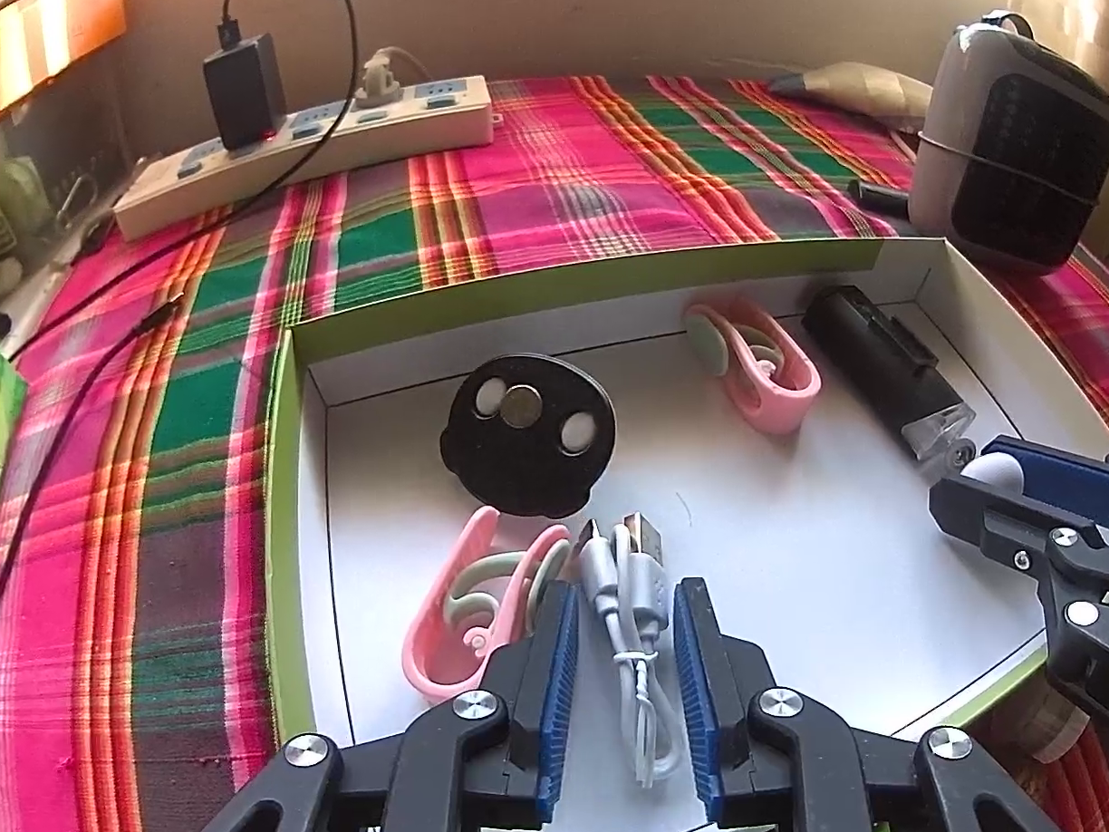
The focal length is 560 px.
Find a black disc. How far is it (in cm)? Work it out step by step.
Pixel: (530, 446)
Edge pixels: (450, 408), (608, 464)
Size in the image = √((608 − 450)² + (464 − 408)²) = 168 px
True size ≈ 4.4 cm
Depth = focal length × true size ÷ size in the image = 560 × 4.4 ÷ 168 = 14.7 cm
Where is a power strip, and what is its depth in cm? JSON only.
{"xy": [306, 138], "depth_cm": 24.4}
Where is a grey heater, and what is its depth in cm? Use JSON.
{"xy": [1017, 142], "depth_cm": 18.8}
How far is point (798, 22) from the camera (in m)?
0.399
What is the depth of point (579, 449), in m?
0.137
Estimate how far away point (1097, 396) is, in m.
0.202
